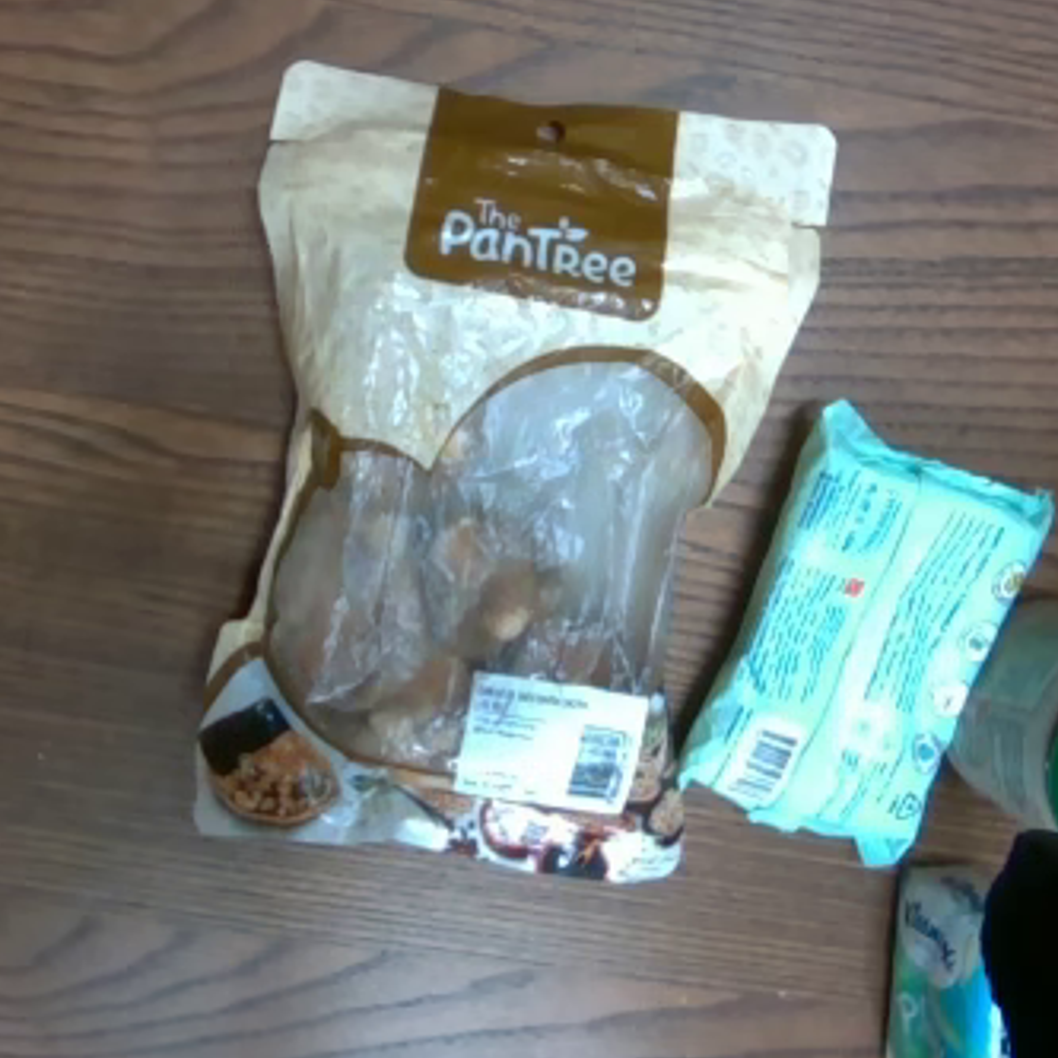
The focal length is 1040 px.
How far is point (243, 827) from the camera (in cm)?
29.8
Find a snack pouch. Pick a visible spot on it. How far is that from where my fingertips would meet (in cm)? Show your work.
Where the fingertips would meet: at (427, 889), depth ≈ 9.5 cm
Snack pouch: at (548, 262), depth ≈ 27.8 cm
Forward = object depth − fingertip depth = 27.8 − 9.5 = 18.3 cm
Right of the fingertips ≈ 3.1 cm
Down from the fingertips ≈ -10.4 cm
Distance = √(forward² + right² + down²) = √(18.3² + 3.1² + (-10.4)²) = 21.3 cm
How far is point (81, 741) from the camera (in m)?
0.319
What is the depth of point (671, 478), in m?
0.286
